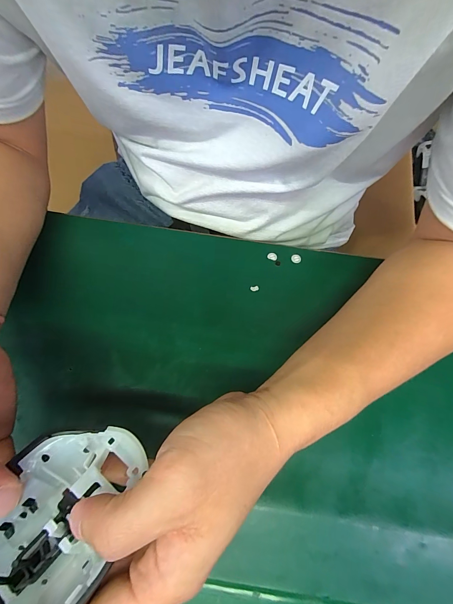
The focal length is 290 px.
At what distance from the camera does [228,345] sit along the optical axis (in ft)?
0.939

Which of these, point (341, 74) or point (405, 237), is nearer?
point (341, 74)

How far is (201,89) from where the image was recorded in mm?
243

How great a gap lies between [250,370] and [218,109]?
0.772 feet

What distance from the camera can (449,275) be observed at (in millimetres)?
216

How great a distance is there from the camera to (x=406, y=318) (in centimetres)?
21.0

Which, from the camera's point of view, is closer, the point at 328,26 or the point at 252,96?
the point at 328,26

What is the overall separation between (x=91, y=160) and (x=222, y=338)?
65.9cm

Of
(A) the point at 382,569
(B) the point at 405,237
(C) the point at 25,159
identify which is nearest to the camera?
(A) the point at 382,569

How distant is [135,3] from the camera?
7.55 inches

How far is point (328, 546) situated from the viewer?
0.223 metres

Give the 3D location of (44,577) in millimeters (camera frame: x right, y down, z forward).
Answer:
(-93, 141, 150)

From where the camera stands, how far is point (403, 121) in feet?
0.706

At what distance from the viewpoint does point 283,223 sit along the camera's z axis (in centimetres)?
35.9

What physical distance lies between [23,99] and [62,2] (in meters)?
0.101

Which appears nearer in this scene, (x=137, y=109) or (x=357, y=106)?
(x=357, y=106)

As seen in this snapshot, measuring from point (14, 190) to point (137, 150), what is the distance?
12.8cm

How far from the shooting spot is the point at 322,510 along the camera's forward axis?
0.765 ft

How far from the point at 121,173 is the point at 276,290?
31.2cm

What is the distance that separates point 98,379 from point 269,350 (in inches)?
6.32

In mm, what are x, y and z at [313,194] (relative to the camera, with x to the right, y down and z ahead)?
(102, -125, 341)

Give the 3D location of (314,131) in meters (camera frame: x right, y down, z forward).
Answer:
(0.063, -0.122, 0.209)

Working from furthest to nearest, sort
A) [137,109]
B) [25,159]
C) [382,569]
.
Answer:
[25,159] > [137,109] > [382,569]
